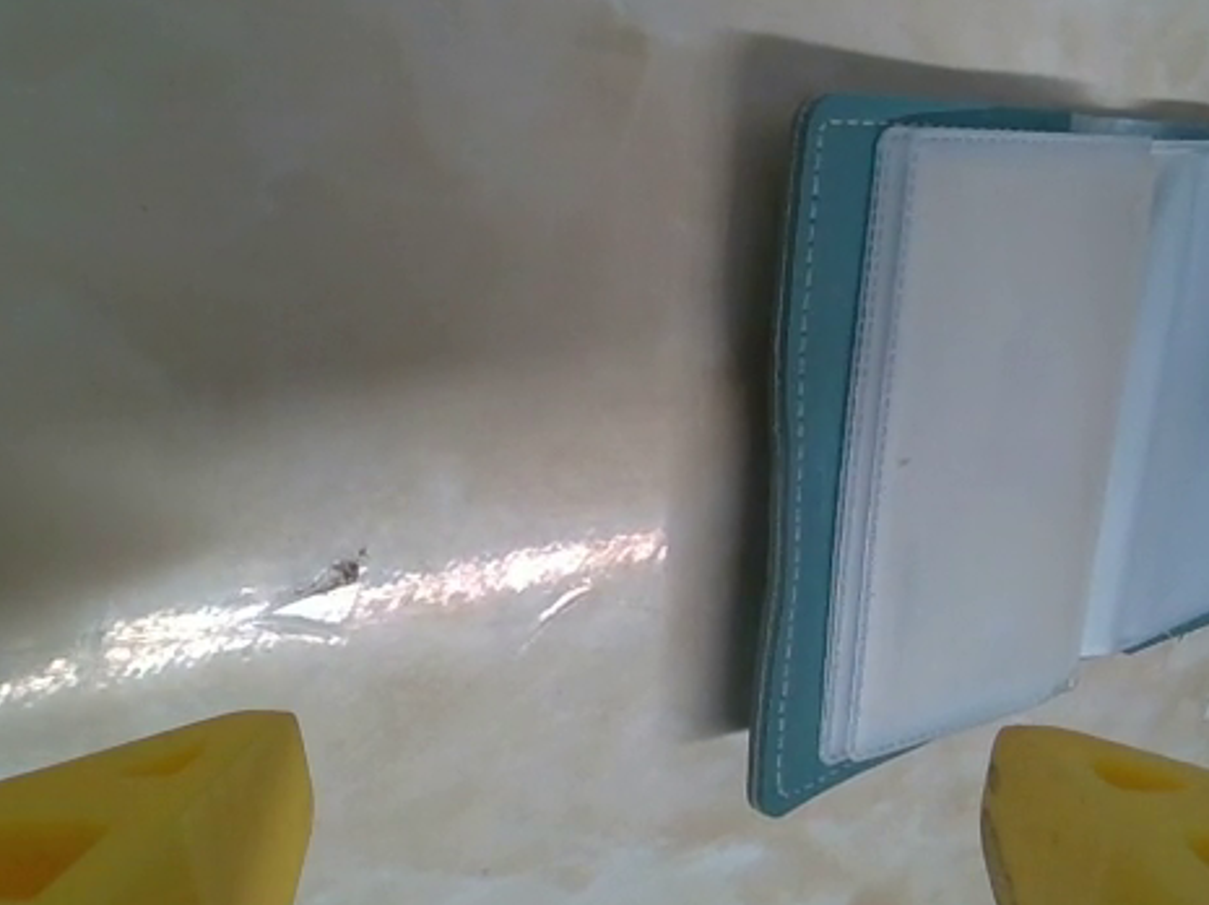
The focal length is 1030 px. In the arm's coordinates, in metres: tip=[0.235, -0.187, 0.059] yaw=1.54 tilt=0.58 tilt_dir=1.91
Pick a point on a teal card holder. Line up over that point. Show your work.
Teal card holder: at (851, 133)
Where the gripper would land: (459, 581)
Offset right in the image ≈ 0.050 m
Offset up in the image ≈ 0.057 m
Image right, in the arm's axes = (cos(yaw), sin(yaw)) = (cos(1.54), sin(1.54)) = (0.031, 1.000)
Image up, in the arm's axes = (-sin(yaw), cos(yaw)) = (-1.000, 0.031)
Move = offset right × image right + offset up × image up = 0.050 × (0.031, 1.000) + 0.057 × (-1.000, 0.031) = (-0.055, 0.052) m
Goal = tip + move = (0.235, -0.187) + (-0.055, 0.052) = (0.180, -0.135) m
Length of the move = √((-0.055)² + 0.052²) = 0.076 m
Lined up already (within 0.02 m)? 0.076 ≥ 0.02, so no
